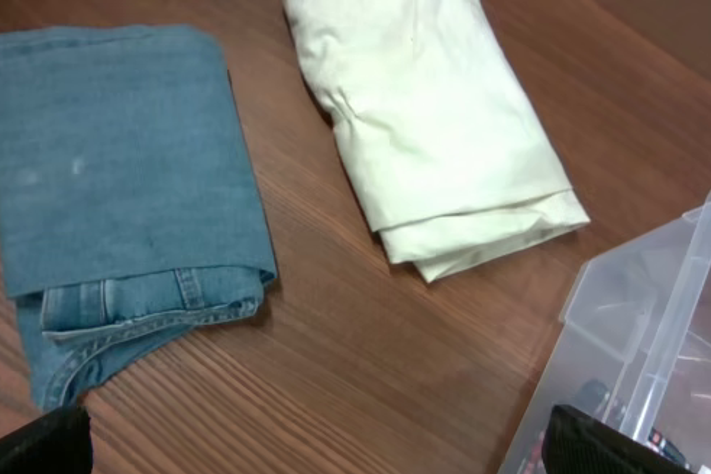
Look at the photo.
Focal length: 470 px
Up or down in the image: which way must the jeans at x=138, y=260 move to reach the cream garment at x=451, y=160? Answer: Up.
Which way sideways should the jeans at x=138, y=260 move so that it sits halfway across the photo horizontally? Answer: Right.
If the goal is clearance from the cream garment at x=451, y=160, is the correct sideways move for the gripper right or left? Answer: Left.
